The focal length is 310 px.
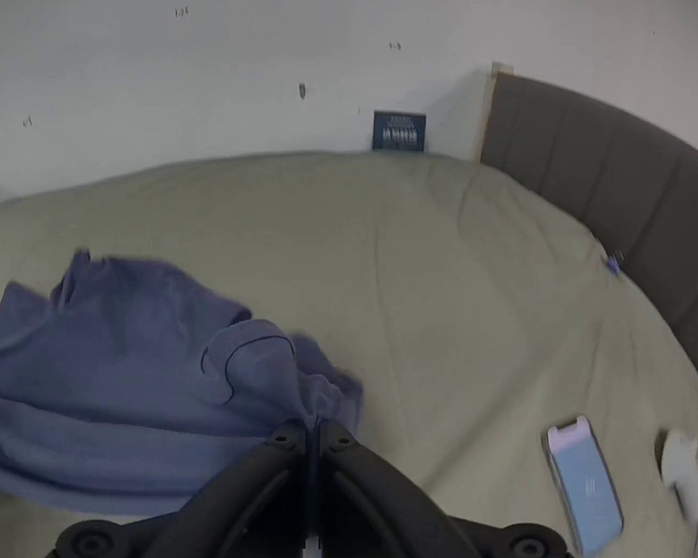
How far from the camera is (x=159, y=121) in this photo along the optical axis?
28.97 inches

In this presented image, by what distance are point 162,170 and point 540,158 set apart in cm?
100.3

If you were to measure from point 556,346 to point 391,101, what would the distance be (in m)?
0.84

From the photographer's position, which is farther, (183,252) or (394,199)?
(394,199)

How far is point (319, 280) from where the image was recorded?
39.2 centimetres

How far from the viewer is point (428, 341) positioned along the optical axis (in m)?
0.33

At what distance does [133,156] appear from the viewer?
0.78 m

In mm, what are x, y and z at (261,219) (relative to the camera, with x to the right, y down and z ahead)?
(-149, -104, 509)

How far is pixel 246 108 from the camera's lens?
0.79 metres

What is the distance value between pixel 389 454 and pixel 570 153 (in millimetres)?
708

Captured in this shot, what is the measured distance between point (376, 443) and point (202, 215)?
0.47m

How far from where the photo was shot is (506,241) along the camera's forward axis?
19.47 inches

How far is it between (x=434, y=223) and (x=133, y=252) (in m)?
0.51

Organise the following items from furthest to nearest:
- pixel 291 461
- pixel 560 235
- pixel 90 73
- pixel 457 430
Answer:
pixel 90 73 → pixel 560 235 → pixel 457 430 → pixel 291 461

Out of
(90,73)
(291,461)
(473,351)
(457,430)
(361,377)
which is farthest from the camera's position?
(90,73)

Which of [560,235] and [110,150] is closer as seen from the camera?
[560,235]

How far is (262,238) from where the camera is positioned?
1.510 feet

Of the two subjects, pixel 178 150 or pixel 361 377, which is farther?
pixel 178 150

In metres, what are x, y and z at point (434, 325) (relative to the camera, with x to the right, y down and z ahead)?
(0.100, 0.053, 0.346)

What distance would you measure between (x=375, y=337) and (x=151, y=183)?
68.1 cm

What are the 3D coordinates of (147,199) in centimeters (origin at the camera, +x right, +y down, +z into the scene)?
(-44.3, -18.2, 57.1)

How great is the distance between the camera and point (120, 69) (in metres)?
0.60

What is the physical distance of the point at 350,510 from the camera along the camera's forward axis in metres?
0.07
